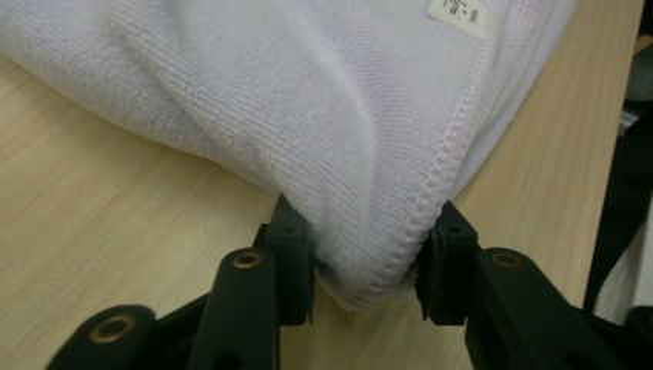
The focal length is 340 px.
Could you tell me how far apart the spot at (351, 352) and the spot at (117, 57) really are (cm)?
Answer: About 10.7 centimeters.
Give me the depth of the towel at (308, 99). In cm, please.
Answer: About 9.3 centimeters.
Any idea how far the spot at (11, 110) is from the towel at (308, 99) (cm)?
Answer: About 11.1 centimeters.
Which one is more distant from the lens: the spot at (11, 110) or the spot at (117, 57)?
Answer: The spot at (11, 110).
